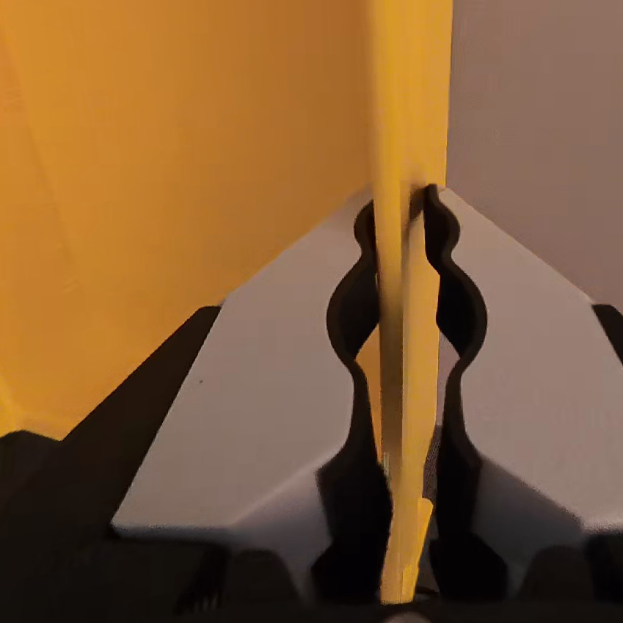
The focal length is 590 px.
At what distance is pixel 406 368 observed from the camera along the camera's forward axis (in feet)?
0.435

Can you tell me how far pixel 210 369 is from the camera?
0.288 ft

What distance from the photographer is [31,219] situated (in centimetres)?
27.6

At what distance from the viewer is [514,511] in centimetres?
6.8

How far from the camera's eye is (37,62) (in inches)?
9.29

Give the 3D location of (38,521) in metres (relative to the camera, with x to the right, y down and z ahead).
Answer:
(-0.028, 0.021, 0.074)

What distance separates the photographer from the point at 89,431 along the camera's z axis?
3.25 inches

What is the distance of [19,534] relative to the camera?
0.239ft

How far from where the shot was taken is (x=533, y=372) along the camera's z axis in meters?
0.078

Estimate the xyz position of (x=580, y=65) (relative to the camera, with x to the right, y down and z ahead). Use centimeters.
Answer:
(20.3, -18.5, 39.3)

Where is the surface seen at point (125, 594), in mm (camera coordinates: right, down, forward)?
(-17, 27, 66)

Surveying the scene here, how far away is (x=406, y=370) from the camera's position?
13.3 centimetres
